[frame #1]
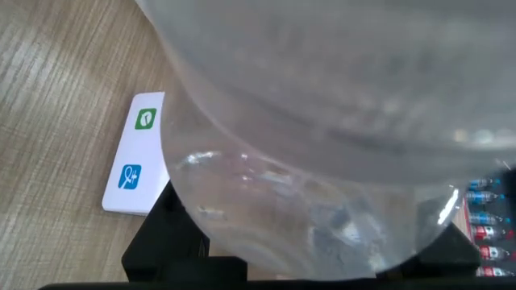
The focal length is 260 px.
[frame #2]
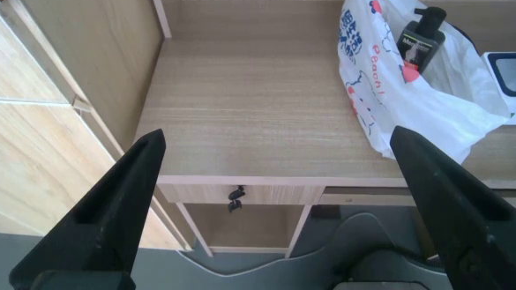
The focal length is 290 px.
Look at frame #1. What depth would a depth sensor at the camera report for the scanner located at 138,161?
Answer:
roughly 7.3 inches
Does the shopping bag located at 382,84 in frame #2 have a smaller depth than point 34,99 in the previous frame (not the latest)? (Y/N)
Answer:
N
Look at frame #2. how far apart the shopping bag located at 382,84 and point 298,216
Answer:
roughly 15.6 inches
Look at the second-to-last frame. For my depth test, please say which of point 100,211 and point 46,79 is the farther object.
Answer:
point 100,211
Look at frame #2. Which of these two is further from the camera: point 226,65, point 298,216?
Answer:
point 298,216
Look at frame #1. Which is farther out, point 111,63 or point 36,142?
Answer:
point 111,63
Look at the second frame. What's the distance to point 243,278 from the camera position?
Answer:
roughly 38.6 inches
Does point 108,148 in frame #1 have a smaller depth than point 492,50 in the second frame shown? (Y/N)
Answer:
Y
